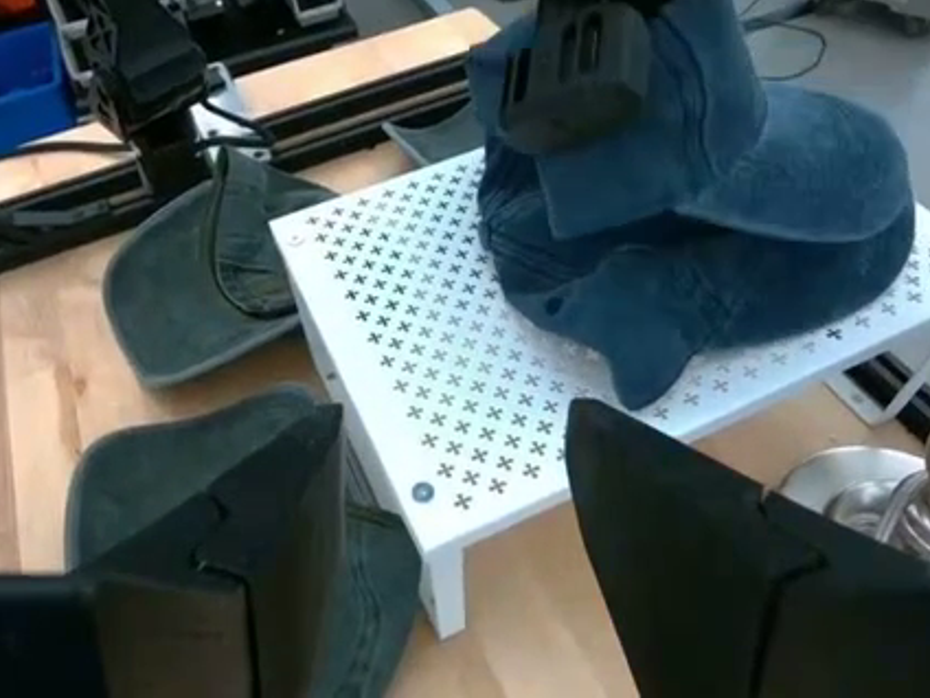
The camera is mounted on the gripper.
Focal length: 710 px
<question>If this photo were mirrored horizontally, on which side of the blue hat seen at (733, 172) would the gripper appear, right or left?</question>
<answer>right</answer>
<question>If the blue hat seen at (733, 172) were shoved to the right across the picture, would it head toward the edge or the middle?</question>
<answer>the edge</answer>
